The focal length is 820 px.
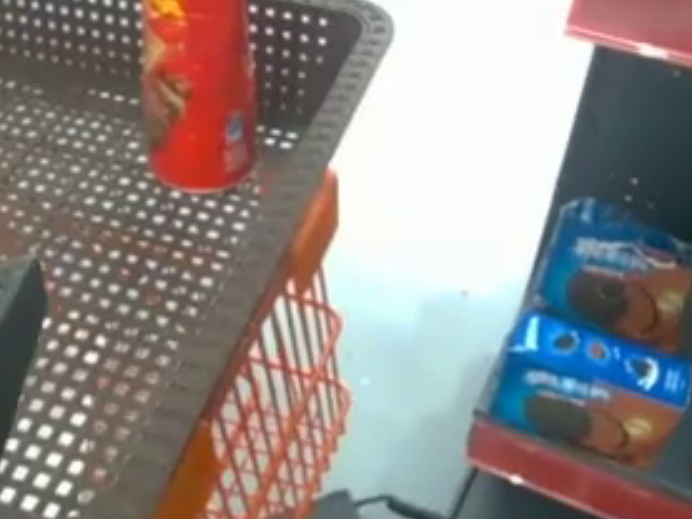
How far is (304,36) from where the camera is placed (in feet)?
1.600

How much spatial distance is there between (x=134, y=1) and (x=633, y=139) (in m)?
0.495

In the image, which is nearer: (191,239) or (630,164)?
(191,239)

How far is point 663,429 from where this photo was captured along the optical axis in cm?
63.7

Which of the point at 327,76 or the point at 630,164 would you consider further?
the point at 630,164

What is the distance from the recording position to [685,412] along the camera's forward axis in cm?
61.8

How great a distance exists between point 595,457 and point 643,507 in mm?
59

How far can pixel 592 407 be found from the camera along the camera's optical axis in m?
0.651

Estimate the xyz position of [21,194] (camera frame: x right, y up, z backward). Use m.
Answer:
(-0.185, 0.037, -0.465)

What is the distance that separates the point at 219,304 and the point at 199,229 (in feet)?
0.417

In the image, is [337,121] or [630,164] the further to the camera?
[630,164]

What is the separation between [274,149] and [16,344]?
0.391 meters

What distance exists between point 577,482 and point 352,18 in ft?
1.427

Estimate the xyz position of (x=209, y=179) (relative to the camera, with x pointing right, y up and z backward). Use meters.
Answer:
(-0.075, 0.043, -0.456)

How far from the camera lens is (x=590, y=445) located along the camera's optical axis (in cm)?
67.9

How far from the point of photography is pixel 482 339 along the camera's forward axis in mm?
1396

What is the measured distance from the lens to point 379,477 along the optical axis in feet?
3.987

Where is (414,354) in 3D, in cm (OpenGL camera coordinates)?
(11.4, -16.1, -137.8)

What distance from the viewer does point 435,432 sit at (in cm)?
126.8

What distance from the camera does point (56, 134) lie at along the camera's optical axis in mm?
502

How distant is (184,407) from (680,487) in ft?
1.676
